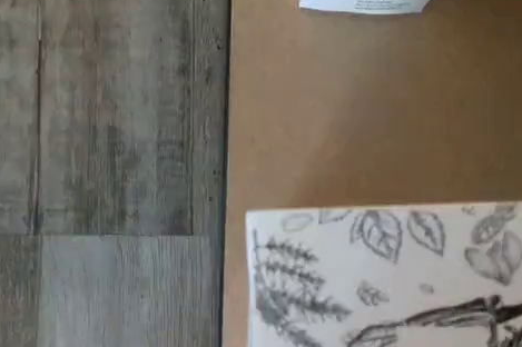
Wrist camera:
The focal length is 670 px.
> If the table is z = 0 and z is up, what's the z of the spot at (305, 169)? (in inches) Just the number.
0.0
